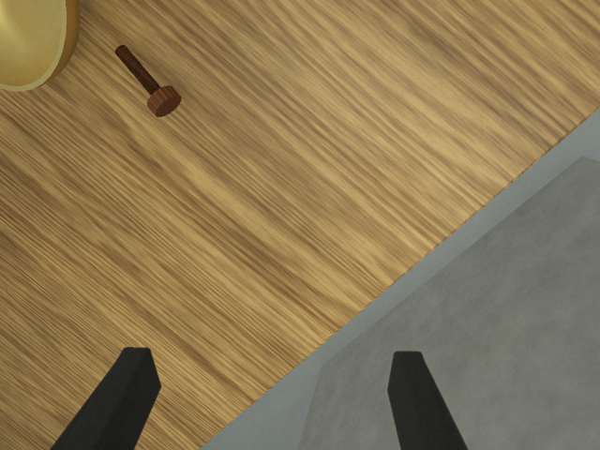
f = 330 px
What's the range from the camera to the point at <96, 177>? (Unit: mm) 248 mm
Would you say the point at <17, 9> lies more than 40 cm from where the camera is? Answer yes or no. no
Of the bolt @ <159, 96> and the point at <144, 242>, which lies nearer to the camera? the bolt @ <159, 96>
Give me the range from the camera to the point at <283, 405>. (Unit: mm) 1260 mm
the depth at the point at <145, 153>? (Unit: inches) 9 in
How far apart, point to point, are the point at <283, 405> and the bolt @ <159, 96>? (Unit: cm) 131 cm
